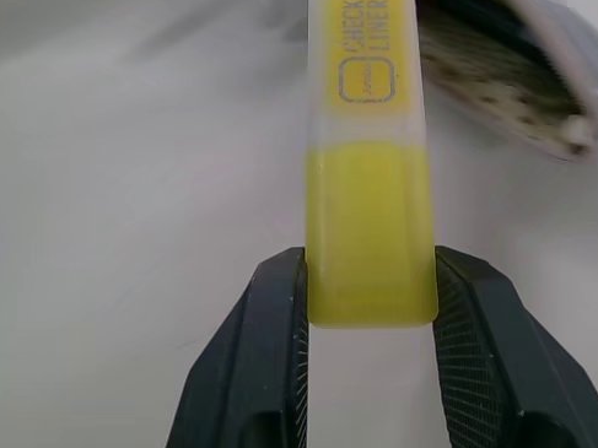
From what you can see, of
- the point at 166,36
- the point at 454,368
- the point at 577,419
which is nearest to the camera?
the point at 577,419

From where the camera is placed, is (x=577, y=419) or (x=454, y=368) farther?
(x=454, y=368)

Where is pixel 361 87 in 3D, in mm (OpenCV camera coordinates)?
(13, -29, 101)

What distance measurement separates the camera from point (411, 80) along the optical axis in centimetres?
10.2

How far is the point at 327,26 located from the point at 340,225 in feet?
0.15

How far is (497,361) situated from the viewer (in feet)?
0.20

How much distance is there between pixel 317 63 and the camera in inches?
4.12

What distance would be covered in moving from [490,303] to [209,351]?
0.133 ft

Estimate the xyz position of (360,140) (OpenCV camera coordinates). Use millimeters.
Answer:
(12, -17, 96)

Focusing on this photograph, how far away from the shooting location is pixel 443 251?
9.1 cm

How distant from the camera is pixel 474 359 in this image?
6.7 centimetres

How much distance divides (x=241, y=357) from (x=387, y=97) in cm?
6.2

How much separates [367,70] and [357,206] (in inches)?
1.24

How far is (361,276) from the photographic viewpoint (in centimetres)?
8.7

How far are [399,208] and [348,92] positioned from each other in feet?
0.09

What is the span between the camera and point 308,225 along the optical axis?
3.70 inches

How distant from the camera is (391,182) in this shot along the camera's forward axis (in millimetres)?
93

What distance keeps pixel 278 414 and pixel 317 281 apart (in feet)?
0.11

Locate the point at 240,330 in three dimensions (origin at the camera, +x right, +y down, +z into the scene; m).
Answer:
(-0.008, 0.015, 0.069)

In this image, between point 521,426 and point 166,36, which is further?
point 166,36

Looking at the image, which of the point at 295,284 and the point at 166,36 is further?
the point at 166,36

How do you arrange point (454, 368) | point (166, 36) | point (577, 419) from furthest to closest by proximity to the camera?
point (166, 36)
point (454, 368)
point (577, 419)

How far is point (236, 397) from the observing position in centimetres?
6.1
